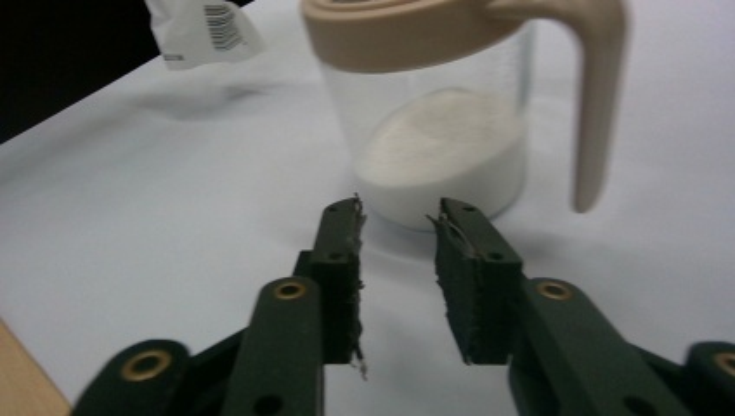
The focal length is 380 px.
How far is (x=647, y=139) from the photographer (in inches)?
6.80

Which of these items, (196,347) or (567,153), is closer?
(196,347)

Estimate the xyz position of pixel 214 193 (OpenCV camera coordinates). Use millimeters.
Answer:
(-91, -9, 224)

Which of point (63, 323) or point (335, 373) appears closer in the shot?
point (335, 373)

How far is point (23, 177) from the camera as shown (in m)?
0.301

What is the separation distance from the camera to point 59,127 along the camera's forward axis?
364 mm

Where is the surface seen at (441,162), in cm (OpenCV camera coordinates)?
(2.7, -1.6, 13.5)

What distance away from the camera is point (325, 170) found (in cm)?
21.4

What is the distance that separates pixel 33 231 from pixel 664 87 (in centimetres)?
38.1

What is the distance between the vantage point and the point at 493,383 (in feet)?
0.382

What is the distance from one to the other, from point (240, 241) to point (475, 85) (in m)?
0.133

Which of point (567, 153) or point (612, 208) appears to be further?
point (567, 153)

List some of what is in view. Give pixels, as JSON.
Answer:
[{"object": "clear jar", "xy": [442, 146]}]

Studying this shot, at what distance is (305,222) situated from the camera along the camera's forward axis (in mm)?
187

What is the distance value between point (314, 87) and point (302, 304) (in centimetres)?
25.6

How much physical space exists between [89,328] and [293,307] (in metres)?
0.159

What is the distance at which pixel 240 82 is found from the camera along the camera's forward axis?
0.340m

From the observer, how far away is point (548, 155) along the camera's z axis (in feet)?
0.592
